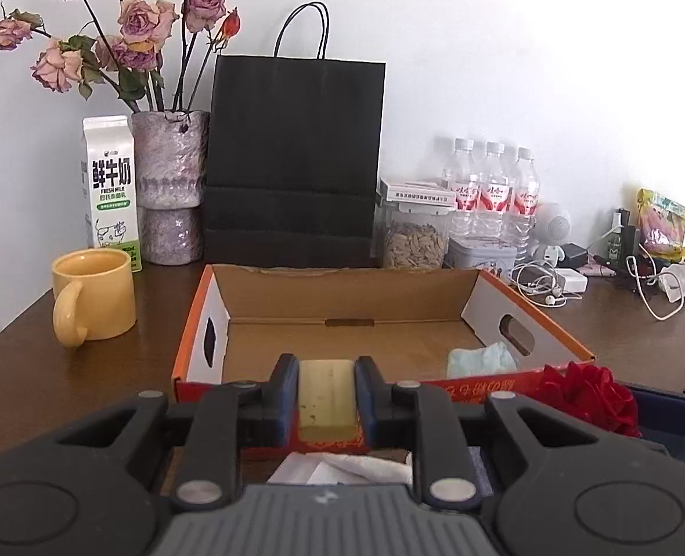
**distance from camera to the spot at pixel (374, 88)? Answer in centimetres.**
57.8 cm.

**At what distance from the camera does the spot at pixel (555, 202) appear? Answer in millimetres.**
783 mm.

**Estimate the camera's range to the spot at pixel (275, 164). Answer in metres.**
0.612 m.

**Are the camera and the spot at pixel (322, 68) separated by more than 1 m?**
Nope.

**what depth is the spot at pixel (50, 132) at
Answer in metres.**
0.646 m.

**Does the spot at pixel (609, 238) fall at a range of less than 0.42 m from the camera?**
Nope.

